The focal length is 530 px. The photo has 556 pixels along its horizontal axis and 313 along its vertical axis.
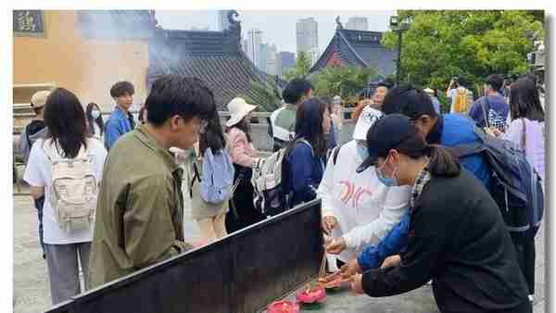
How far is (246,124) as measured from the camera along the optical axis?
4.07 m

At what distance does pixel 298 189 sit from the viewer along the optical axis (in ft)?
10.9

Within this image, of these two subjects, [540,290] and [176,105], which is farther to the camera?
[540,290]

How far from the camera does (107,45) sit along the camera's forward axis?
17016 millimetres

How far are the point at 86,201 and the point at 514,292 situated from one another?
2092mm

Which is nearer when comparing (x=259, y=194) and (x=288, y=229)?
(x=288, y=229)

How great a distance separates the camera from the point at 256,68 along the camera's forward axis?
21234mm

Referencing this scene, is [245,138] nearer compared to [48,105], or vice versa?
[48,105]

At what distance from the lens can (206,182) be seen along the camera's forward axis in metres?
3.66

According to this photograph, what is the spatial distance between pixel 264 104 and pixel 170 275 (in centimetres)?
1581

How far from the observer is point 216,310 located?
6.31ft

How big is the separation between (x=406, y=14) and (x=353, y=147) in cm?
1557

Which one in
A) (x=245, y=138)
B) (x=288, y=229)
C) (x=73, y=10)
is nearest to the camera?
(x=288, y=229)

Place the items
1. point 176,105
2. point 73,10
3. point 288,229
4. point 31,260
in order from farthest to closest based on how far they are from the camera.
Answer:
point 73,10, point 31,260, point 288,229, point 176,105

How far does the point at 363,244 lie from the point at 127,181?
128 cm

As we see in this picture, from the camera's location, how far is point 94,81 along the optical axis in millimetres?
16531

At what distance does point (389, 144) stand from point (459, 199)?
0.30 m

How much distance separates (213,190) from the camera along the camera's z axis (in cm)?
369

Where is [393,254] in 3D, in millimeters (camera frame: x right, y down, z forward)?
(498, 422, 2275)

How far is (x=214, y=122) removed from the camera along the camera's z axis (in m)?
3.49

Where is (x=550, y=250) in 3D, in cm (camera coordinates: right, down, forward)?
(174, 60, 337)

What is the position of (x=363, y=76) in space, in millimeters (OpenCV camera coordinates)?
(2846, -2661, 17500)

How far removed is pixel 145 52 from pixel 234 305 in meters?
17.3
